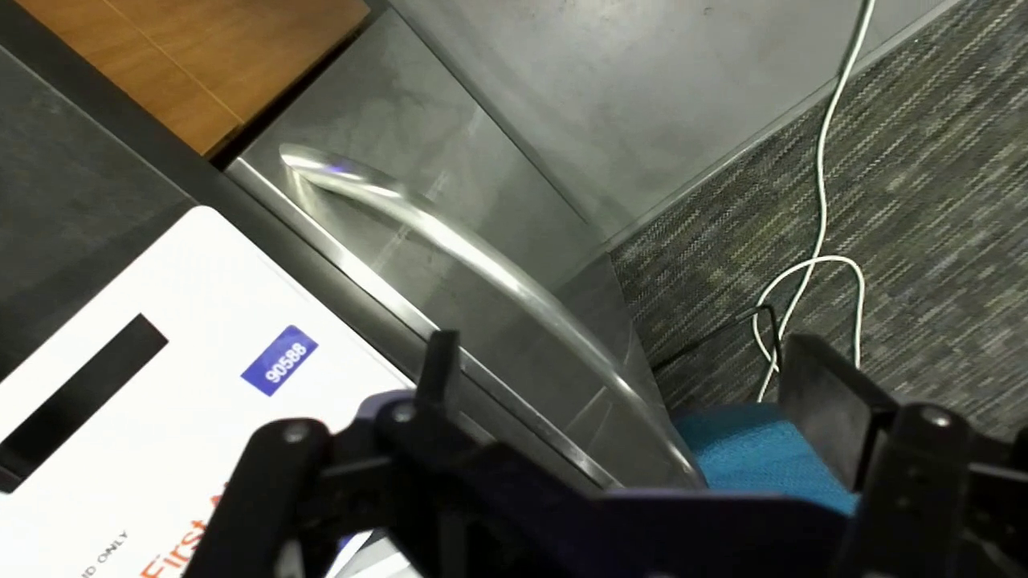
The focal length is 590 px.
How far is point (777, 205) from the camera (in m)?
1.314
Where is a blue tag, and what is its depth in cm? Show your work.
Location: (279, 360)
Edge pixels: (254, 387), (305, 334)
Size in pixels = sqrt((305 - 254)^2 + (387 - 334)^2) = 74 px
Actual size: about 3.7 cm
Distance from the camera = focal length * actual size / size in pixels = 590 * 3.7 / 74 = 29.5 cm
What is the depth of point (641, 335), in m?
1.489
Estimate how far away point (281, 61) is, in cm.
54.9
